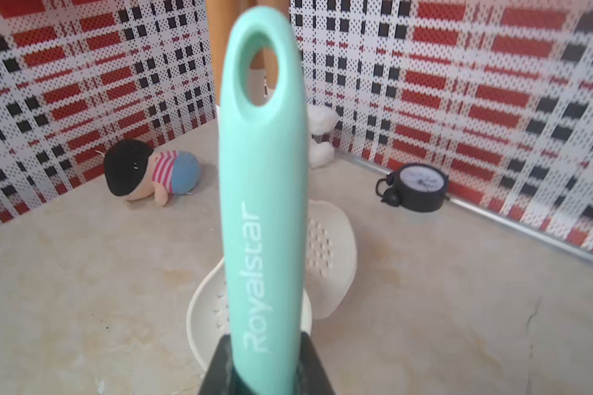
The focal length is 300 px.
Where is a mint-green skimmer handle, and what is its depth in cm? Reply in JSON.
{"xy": [263, 132], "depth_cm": 6.6}
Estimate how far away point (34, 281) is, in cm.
47.2
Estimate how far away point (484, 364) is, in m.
0.339
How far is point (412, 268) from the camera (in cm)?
44.0
